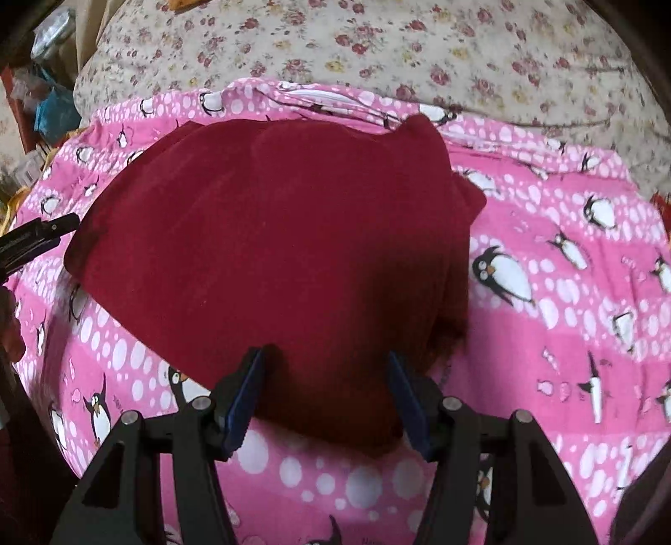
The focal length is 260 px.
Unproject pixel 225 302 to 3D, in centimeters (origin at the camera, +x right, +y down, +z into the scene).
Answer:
(-6.1, 1.6, 13.3)

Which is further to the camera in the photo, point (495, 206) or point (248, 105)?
point (248, 105)

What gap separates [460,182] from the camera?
0.614 feet

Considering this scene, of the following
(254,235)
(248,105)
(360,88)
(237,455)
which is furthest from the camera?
(248,105)

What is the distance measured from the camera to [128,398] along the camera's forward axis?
0.118 meters

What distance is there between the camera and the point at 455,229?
155 mm

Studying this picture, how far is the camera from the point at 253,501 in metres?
0.090

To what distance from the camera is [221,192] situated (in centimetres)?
16.9

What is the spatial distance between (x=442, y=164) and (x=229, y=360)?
19.5 cm

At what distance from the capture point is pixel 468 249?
0.151m

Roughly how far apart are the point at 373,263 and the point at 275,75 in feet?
1.076

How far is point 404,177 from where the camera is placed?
0.164m

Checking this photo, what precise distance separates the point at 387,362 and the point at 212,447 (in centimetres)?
8.3

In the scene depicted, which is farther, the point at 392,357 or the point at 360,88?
the point at 360,88

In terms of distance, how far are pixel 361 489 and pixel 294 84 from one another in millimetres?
412

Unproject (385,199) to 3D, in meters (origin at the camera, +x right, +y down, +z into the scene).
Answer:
(0.031, -0.046, 0.155)

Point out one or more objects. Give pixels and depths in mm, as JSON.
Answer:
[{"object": "dark red garment", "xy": [272, 250], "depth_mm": 145}]

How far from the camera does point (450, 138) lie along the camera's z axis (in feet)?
0.859
